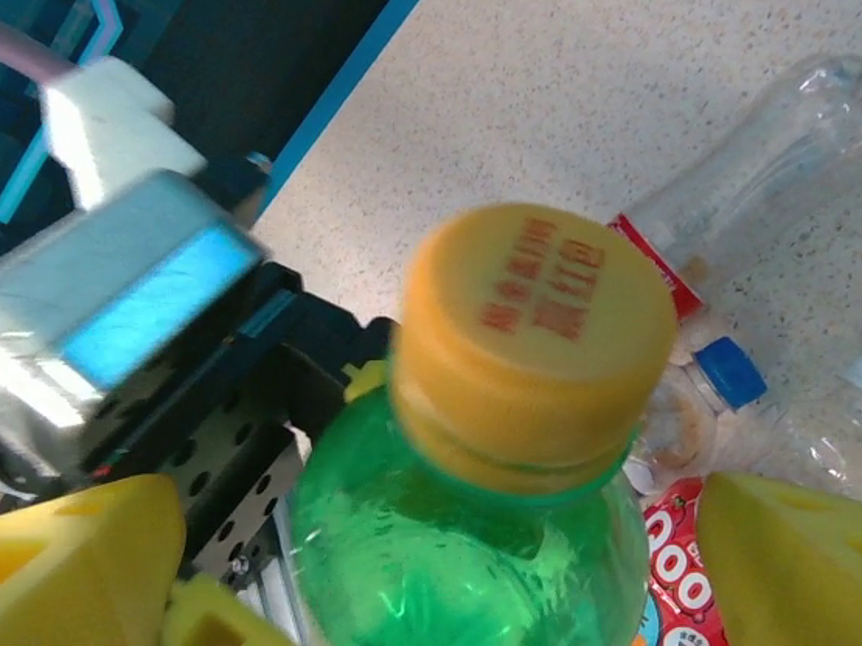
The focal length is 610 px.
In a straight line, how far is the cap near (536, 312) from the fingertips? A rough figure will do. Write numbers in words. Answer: forty-three millimetres
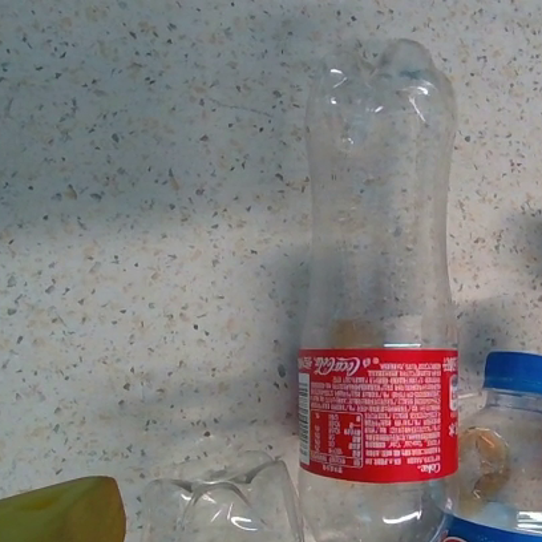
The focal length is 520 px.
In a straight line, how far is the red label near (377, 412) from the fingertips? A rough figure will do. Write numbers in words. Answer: eighty-three millimetres
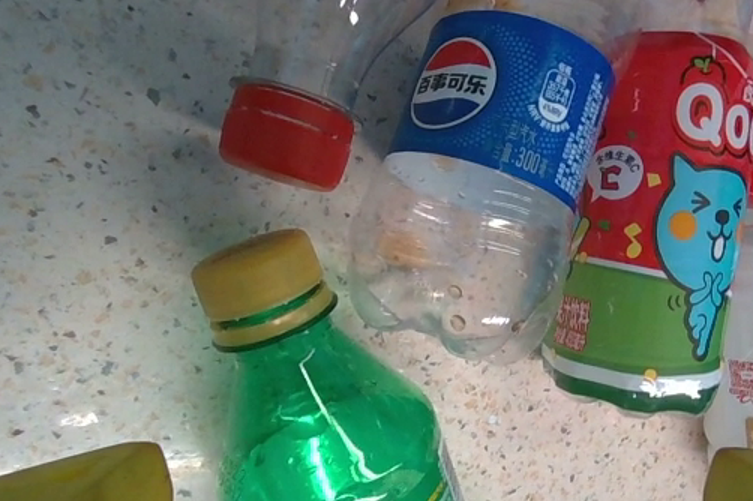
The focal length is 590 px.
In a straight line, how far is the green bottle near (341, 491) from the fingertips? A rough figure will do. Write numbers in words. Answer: forty-eight millimetres
